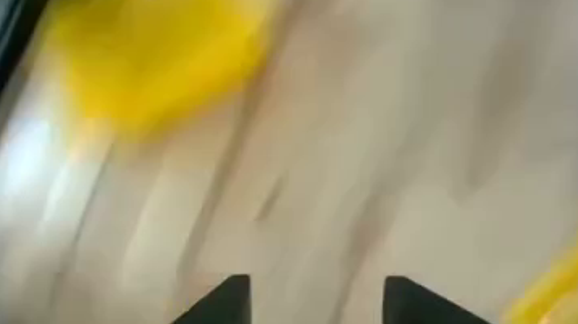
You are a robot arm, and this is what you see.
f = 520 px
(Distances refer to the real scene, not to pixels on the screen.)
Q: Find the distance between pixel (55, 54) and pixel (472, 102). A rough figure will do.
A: approximately 33 cm
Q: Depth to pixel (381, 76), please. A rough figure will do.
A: approximately 40 cm
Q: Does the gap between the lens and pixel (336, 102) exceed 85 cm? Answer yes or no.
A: no
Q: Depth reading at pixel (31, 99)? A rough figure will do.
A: approximately 48 cm
